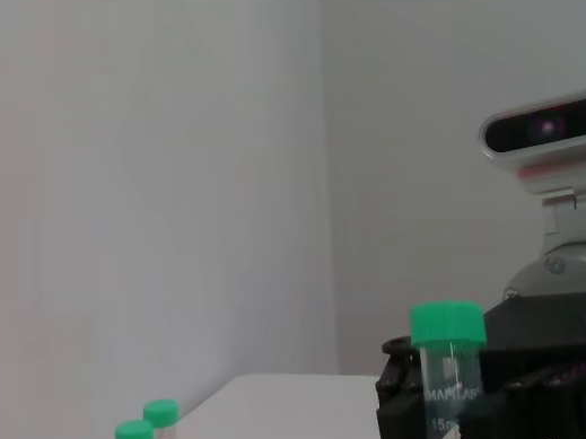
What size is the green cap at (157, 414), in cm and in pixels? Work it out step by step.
Physical span ≈ 2.6 cm
Edges: (143, 414), (178, 414)
Span in the image = 178 − 143 = 35 px
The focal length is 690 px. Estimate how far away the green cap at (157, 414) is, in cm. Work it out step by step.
Distance from the camera = focal length × physical span ÷ span in the image = 690 × 2.6 ÷ 35 = 51.3 cm
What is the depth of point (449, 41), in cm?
102.9
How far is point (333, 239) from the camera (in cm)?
112.7
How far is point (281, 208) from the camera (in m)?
1.01
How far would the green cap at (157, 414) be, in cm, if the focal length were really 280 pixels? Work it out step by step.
Distance from the camera = focal length × physical span ÷ span in the image = 280 × 2.6 ÷ 35 = 20.8 cm
